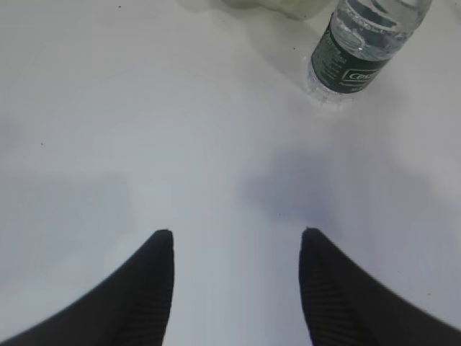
* **Wrist-cam up/down from the tool axis toward the bottle at (367, 30):** Up.
* **lateral gap from the fingertips to the bottle at (367, 30):** 95 mm right.
* **the bottle at (367, 30) forward distance from tips along the tool axis:** 172 mm.
